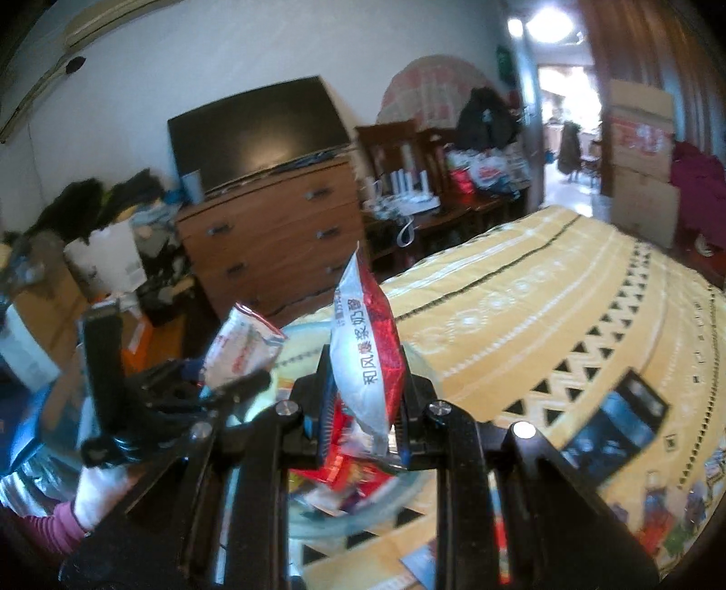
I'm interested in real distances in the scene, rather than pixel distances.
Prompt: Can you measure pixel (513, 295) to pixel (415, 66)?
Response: approximately 169.7 cm

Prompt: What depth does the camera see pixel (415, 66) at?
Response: approximately 139.9 cm

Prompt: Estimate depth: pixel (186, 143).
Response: approximately 99.0 cm

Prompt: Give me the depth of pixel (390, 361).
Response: approximately 8.7 cm

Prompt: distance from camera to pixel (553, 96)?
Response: approximately 261.7 cm

